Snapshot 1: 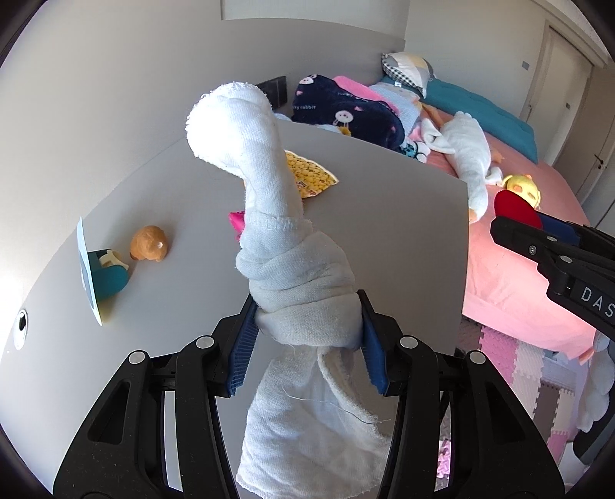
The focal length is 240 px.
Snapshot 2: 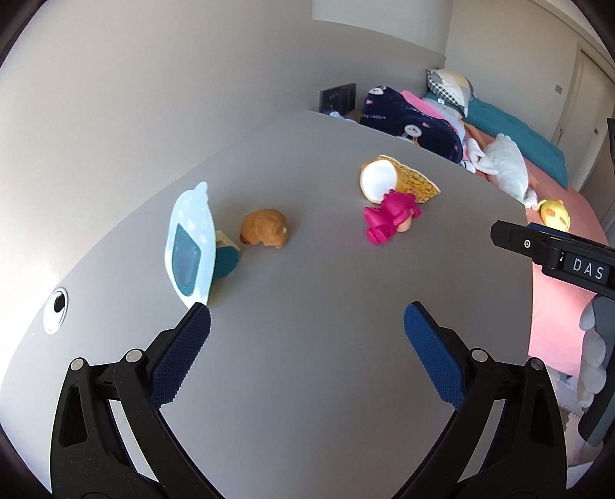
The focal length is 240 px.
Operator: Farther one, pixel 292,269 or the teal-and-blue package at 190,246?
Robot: pixel 292,269
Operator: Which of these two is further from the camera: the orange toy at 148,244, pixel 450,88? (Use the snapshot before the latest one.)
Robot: pixel 450,88
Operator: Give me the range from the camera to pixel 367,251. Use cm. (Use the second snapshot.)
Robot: roughly 22.4 centimetres
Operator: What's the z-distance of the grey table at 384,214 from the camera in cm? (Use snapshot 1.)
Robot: roughly 25.9 centimetres
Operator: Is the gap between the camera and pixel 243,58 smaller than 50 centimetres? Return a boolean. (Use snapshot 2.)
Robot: true
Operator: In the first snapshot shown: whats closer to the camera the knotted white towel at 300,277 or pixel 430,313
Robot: the knotted white towel at 300,277
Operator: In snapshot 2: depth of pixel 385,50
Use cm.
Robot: roughly 58.7 centimetres
